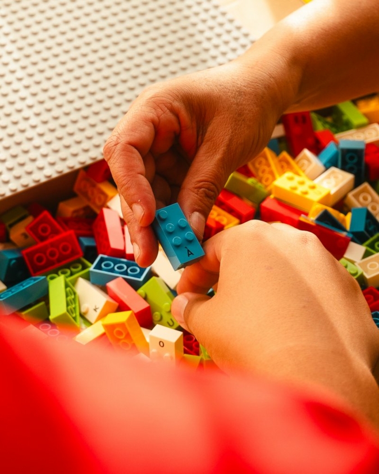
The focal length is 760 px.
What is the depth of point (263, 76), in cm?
37.5
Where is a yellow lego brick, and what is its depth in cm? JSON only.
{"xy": [300, 191], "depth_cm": 43.6}
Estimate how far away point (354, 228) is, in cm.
43.9
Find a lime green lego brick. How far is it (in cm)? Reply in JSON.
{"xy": [63, 302], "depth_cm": 39.5}
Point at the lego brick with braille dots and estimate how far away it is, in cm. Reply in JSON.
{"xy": [176, 237], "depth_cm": 32.4}
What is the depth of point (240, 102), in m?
0.364
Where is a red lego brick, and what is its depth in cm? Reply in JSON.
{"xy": [52, 253], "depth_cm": 42.5}
